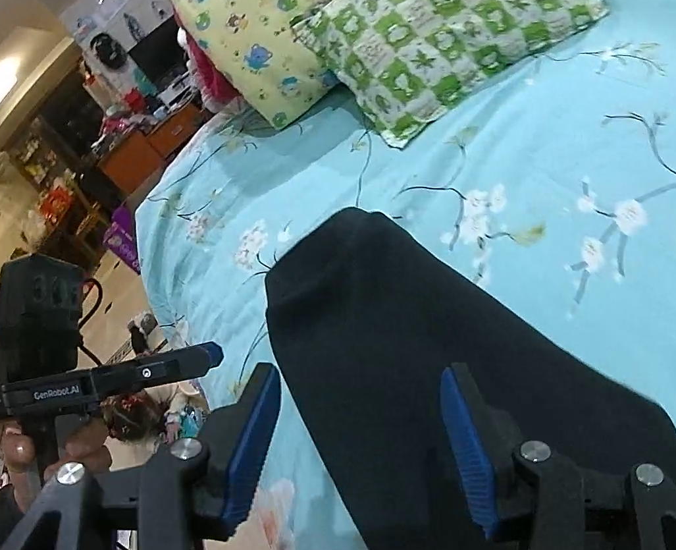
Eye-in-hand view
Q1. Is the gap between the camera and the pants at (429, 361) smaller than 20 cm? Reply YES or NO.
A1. NO

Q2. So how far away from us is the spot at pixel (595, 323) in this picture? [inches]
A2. Depth: 8.2 in.

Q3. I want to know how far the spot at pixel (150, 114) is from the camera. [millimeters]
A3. Depth: 2390 mm.

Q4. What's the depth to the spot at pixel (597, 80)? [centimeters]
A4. Depth: 31.0 cm.

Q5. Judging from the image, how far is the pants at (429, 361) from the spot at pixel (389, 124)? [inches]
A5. Roughly 12.1 in.

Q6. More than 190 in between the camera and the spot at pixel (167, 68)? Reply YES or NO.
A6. NO

